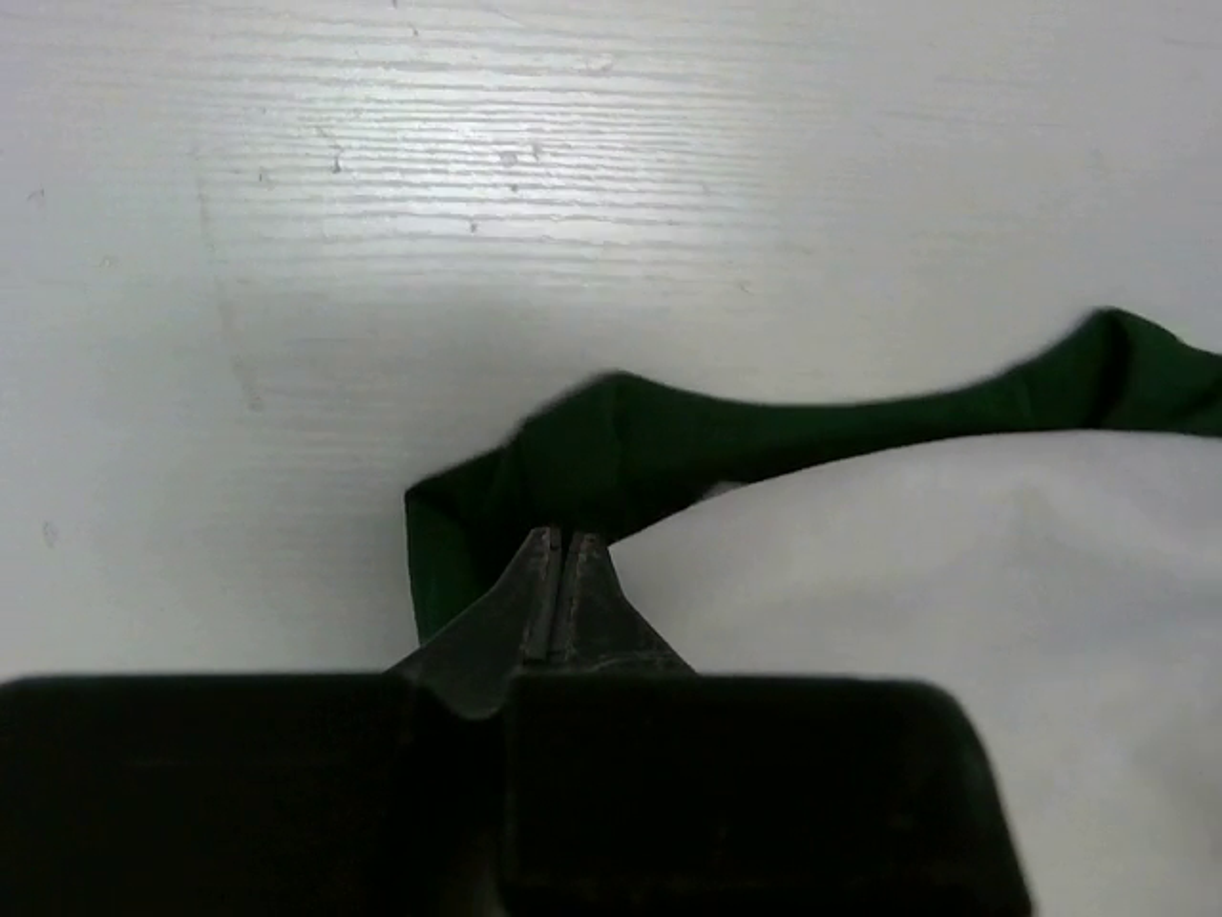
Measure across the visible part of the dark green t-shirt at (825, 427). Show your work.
Actual size ≈ 23.6 cm
Opposite edges: (407, 535), (1175, 338)
Apparent size = √((1175 - 407)² + (535 - 338)²) = 793 px
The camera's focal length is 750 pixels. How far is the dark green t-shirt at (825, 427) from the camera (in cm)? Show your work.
Depth = focal length × actual size / apparent size = 750 × 23.6 / 793 = 22.3 cm
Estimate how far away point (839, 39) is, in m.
0.191
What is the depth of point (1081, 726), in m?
0.206
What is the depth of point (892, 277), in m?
0.210
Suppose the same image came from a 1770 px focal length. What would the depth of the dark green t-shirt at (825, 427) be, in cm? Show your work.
Depth = focal length × actual size / apparent size = 1770 × 23.6 / 793 = 52.7 cm
